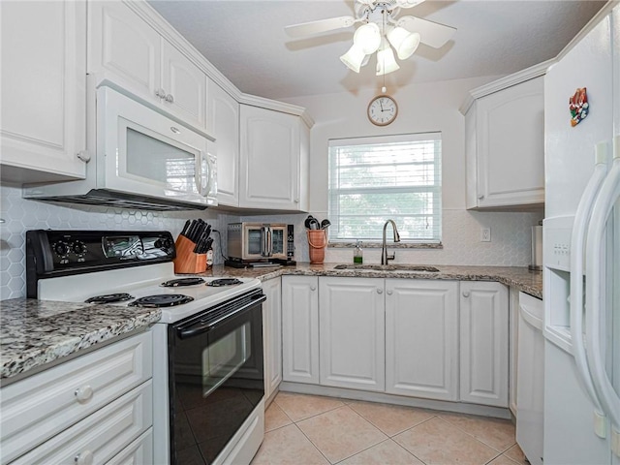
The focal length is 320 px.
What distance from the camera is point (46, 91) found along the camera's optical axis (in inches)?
40.4

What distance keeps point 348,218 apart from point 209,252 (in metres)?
1.22

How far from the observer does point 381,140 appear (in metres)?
2.76

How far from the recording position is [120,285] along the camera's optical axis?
1.55 metres

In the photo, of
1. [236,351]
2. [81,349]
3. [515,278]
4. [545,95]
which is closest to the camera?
[81,349]

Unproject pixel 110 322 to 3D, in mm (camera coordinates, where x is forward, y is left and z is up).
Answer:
(894, 559, -252)

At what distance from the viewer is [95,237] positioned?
146 centimetres

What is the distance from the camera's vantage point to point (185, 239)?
206 cm

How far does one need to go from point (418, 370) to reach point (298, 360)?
799 mm

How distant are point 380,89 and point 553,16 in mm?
1207

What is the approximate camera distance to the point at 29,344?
703 mm

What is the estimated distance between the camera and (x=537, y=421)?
139 cm

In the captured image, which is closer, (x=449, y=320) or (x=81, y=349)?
(x=81, y=349)

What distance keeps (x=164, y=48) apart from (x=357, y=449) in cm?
230

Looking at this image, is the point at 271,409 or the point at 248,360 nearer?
the point at 248,360

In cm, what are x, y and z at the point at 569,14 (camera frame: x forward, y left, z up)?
(177, -144, 122)

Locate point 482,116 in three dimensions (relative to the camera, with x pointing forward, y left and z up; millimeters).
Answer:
(2162, -1174, 786)

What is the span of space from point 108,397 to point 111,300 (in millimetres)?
472

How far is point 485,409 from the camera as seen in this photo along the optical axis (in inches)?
78.7

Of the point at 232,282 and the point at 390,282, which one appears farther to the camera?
the point at 390,282

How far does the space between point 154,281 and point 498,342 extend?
2.03 metres

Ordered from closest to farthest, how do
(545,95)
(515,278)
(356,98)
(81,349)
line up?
(81,349) < (545,95) < (515,278) < (356,98)

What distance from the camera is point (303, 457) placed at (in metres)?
1.65
